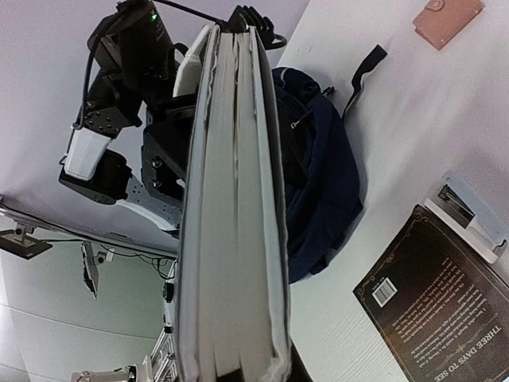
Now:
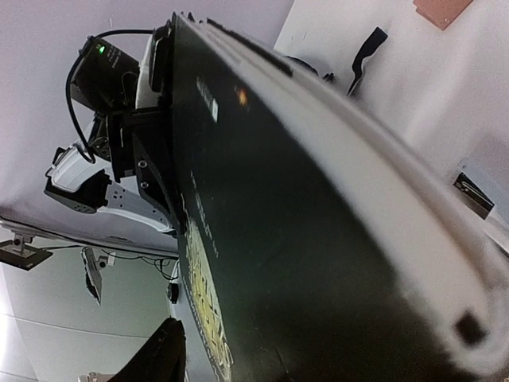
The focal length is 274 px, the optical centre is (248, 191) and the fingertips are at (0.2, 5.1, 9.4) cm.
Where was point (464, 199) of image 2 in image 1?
[446, 209]
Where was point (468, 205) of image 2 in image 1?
[450, 214]
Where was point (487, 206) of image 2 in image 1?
[468, 216]
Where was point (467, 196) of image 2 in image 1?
[450, 207]
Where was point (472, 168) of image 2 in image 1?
[456, 180]
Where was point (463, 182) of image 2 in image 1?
[447, 193]
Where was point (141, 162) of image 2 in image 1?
[155, 162]
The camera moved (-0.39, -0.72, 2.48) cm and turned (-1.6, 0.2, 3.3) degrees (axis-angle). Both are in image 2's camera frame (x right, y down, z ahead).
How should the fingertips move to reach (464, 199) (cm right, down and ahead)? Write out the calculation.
In image 1: (446, 209)
Lens distortion: too large to triangulate
Depth by eye ~ 21.7 cm
Right of the camera ~ 21.6 cm
Down from the camera ~ 0.8 cm
Offset = (right, down, depth) - fingertips = (21.6, 0.8, 21.7) - (0.2, 5.1, 9.4) = (21.4, -4.3, 12.3) cm
Would closing now pinch that exact spot? no
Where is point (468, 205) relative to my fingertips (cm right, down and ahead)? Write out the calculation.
In image 1: (450, 214)
Lens distortion: too large to triangulate
Depth by eye ~ 21.2 cm
Right of the camera ~ 21.8 cm
Down from the camera ~ 1.4 cm
Offset = (right, down, depth) - fingertips = (21.8, 1.4, 21.2) - (0.2, 5.1, 9.4) = (21.6, -3.7, 11.8) cm
Would closing now pinch that exact spot? no
